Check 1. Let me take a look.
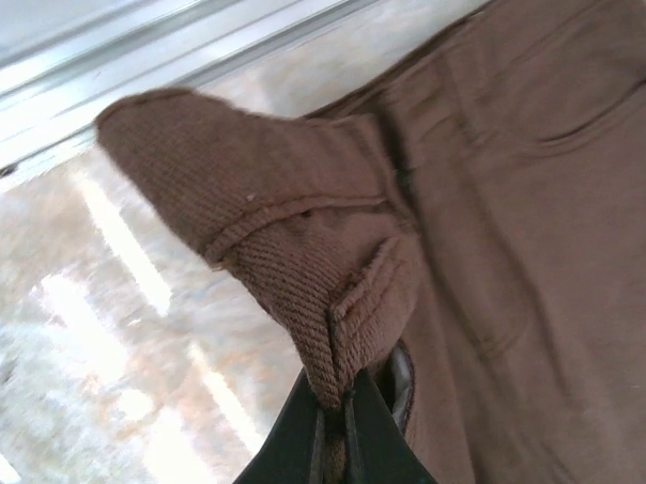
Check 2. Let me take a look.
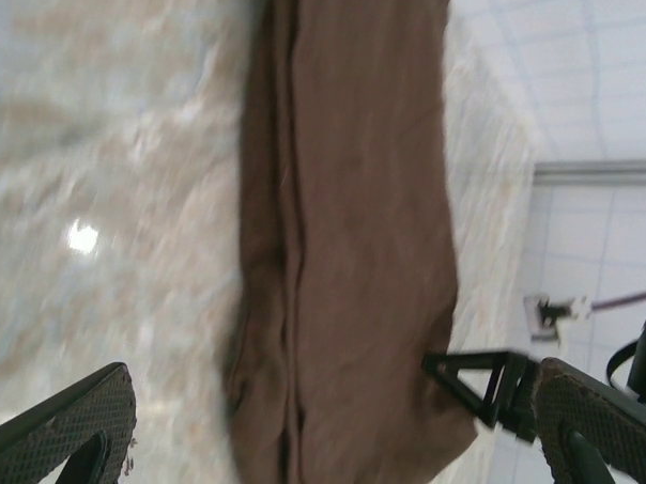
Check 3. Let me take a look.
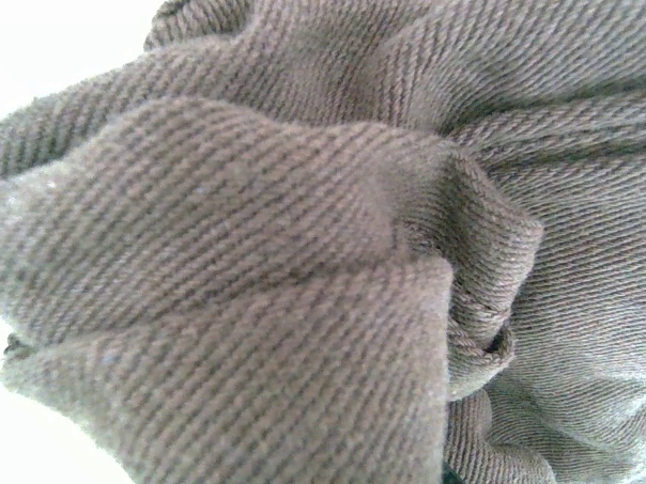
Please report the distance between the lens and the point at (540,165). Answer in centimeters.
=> 6.7
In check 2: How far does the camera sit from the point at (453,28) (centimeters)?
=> 42.8
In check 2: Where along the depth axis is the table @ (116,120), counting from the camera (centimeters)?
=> 17.9
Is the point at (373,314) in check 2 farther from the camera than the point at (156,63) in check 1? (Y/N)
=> Y
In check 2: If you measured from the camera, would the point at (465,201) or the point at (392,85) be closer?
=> point at (392,85)
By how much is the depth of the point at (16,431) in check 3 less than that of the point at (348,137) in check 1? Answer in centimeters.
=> 6.0
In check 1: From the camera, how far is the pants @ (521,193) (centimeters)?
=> 23.8
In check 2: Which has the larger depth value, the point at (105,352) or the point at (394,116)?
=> point at (394,116)
